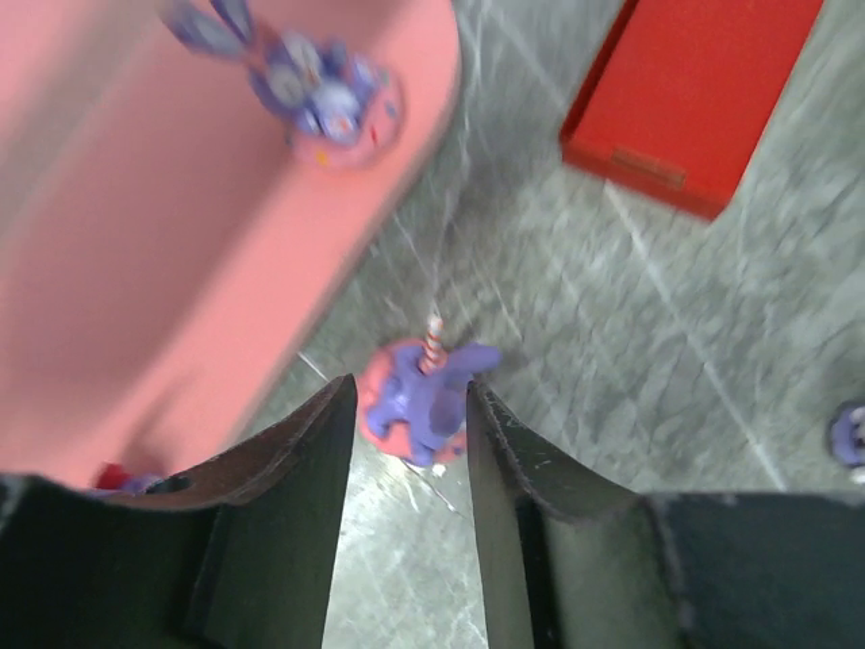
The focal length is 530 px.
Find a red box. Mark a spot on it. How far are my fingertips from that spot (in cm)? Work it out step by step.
Where the fingertips would meet: at (409, 391), depth ≈ 14.9 cm
Red box: at (685, 80), depth ≈ 24.8 cm
Forward = object depth - fingertip depth = 24.8 - 14.9 = 9.9 cm
Right of the fingertips ≈ 12.7 cm
Down from the fingertips ≈ -13.5 cm
Total distance = √(forward² + right² + down²) = √(9.9² + 12.7² + (-13.5)²) = 21.0 cm
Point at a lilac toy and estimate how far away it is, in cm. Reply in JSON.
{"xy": [427, 402], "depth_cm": 22.8}
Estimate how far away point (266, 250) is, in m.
0.269
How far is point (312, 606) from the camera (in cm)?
10.0
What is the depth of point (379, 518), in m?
0.268
